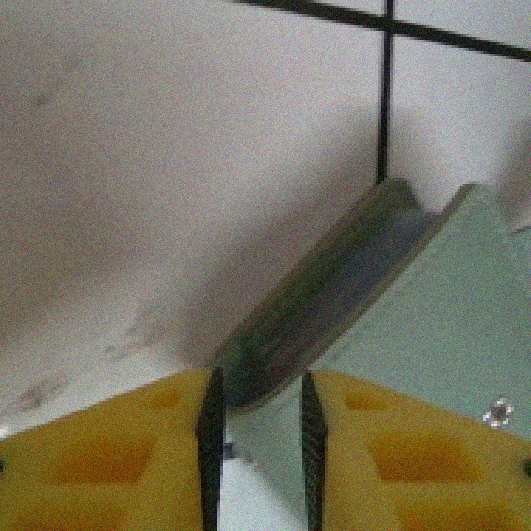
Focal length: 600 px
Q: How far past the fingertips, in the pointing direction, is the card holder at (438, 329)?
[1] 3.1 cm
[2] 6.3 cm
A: 1
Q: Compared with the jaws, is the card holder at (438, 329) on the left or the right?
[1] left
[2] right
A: 2
